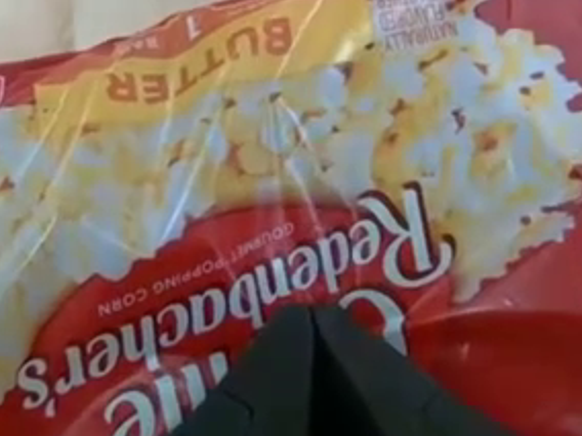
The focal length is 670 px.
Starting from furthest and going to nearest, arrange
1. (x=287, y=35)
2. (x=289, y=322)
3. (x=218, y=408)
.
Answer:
1. (x=287, y=35)
2. (x=289, y=322)
3. (x=218, y=408)

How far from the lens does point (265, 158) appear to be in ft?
0.36

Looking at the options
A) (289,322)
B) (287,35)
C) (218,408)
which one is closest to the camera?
(218,408)

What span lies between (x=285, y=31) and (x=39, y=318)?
0.210ft

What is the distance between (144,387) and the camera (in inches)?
4.03

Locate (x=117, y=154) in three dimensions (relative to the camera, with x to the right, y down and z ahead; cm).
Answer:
(-2.9, -1.1, 11.0)

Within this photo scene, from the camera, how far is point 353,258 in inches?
4.19

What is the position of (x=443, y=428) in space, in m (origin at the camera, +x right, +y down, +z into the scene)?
(0.015, 0.021, 0.066)

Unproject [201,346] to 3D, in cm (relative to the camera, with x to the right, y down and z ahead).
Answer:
(-1.4, 2.0, 10.3)

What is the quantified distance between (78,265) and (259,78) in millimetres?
44

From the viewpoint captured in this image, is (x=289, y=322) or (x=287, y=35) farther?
(x=287, y=35)

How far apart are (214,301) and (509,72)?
2.42 inches

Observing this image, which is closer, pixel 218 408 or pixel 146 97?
pixel 218 408

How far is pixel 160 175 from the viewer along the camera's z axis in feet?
0.36

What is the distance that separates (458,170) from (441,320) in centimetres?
2.4

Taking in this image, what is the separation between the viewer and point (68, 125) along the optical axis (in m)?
0.11

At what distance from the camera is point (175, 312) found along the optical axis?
10.4 cm

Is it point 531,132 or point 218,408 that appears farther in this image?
point 531,132

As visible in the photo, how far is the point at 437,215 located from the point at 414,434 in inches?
1.92

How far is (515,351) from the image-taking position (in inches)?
4.07

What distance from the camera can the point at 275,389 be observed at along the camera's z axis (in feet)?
0.24

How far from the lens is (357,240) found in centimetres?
10.7
